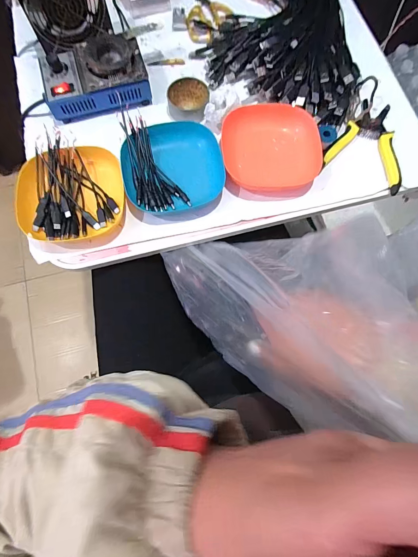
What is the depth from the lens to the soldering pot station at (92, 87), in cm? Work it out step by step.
Opposite edges: (43, 88), (146, 70)
Real size across the view ~ 15.7 cm
Size in pixels = sqrt((146 - 43)**2 + (88 - 70)**2) = 105 px
Focal length ~ 300 px
Depth = focal length * real size / size in pixels = 300 * 15.7 / 105 = 44.9 cm
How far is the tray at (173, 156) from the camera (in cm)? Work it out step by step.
Opposite edges: (121, 168), (225, 168)
Real size across the view ~ 14.9 cm
Size in pixels = 225 - 121 = 104 px
Depth = focal length * real size / size in pixels = 300 * 14.9 / 104 = 43.0 cm
